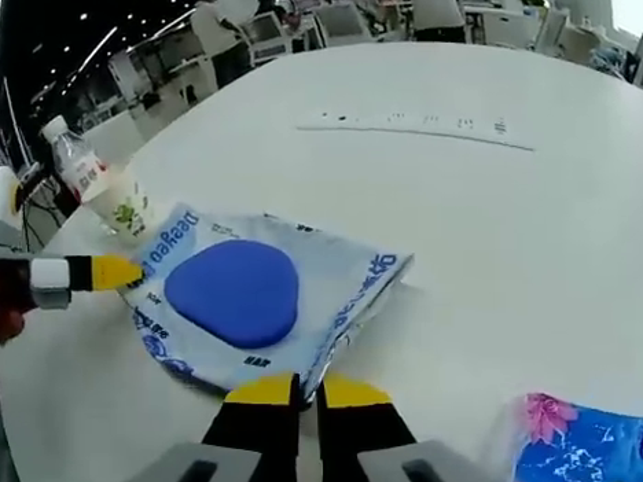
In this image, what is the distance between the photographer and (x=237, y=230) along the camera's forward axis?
0.20 meters

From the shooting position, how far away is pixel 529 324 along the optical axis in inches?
5.02

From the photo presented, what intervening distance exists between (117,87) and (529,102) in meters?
6.01

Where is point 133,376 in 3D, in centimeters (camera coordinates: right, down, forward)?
(-13.6, 9.9, 16.3)

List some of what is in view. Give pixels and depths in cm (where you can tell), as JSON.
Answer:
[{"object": "long white strip", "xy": [418, 124], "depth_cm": 29.8}, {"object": "blue flowered tissue packet", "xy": [591, 468]}, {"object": "cup", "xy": [128, 208], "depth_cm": 24.3}, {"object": "bottle", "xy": [76, 164], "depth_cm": 23.9}]

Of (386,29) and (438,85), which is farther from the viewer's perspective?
(386,29)

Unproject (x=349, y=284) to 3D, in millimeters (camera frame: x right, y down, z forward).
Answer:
(14, 22, 143)

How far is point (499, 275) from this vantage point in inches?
6.07

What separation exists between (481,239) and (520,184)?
0.08 meters

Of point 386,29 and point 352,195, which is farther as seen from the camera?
point 386,29

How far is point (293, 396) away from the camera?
90 mm

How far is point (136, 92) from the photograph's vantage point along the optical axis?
13.541 ft

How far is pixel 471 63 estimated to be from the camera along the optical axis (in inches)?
17.52

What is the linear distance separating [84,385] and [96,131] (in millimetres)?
1974

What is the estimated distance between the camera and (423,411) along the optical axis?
0.12m

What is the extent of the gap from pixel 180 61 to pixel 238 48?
2.45 meters

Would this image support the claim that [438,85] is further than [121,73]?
No

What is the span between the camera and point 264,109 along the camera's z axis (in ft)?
1.50
